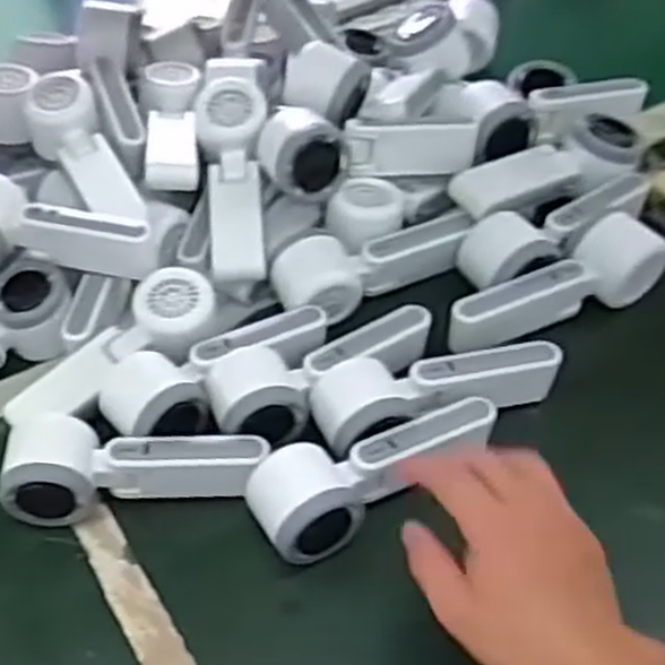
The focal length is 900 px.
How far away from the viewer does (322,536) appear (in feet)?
1.781

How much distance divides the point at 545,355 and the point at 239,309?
0.228 metres

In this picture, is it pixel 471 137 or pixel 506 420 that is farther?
pixel 471 137

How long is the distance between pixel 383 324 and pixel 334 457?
10.7 centimetres

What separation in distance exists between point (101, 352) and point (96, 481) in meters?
0.107

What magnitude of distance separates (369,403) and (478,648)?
0.193m

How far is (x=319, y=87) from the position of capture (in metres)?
0.736

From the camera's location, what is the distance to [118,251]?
660 millimetres

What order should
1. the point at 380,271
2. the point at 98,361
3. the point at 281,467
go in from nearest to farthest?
1. the point at 281,467
2. the point at 98,361
3. the point at 380,271

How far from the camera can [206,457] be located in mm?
560

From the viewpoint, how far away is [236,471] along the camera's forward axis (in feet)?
1.819

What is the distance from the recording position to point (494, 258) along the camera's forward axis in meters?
0.683

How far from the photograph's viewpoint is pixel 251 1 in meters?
0.814

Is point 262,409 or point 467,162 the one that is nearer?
point 262,409

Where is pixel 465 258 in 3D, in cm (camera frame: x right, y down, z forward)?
(9.6, -5.3, 70.0)

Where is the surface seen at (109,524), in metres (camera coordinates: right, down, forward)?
(-0.144, 0.123, 0.563)

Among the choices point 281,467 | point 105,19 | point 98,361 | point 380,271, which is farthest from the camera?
point 105,19

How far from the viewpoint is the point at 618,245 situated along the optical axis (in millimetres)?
682

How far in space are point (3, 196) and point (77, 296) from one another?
9.5 centimetres

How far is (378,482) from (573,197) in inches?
11.90

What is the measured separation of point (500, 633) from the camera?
16.70 inches

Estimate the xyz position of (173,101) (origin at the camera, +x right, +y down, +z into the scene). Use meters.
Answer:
(-0.134, -0.191, 0.772)

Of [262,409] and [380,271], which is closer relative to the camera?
[262,409]
